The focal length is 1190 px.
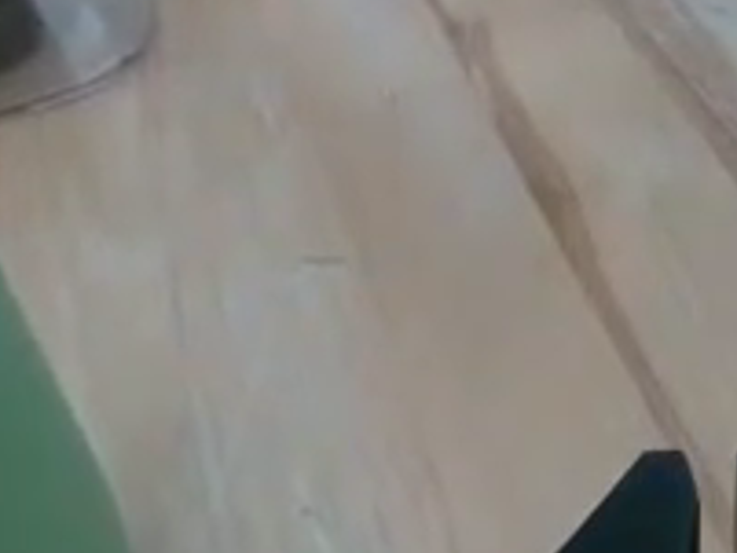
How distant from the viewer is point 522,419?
0.257m

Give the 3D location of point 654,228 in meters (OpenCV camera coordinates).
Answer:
(0.071, -0.012, 0.287)

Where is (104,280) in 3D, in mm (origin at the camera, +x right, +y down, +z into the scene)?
(-67, 1, 328)

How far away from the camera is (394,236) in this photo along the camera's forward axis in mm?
311

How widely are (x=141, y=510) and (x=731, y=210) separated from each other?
0.153 m

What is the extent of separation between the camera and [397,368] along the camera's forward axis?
0.277m

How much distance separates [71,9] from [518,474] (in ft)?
0.743

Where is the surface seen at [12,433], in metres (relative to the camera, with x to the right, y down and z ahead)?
(-0.054, 0.025, 0.198)

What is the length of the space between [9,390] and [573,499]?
10.8 centimetres

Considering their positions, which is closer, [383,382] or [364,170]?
[383,382]

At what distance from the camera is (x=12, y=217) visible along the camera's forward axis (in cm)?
36.0

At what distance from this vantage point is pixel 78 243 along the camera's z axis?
343mm

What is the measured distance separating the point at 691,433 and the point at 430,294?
78 mm

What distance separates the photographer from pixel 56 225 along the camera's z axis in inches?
13.86

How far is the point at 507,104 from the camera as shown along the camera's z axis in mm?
340

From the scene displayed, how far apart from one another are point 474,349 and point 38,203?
15.2 centimetres

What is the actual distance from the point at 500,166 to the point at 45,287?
0.406 ft

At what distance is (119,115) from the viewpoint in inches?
15.20

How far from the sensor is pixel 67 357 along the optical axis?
310 mm
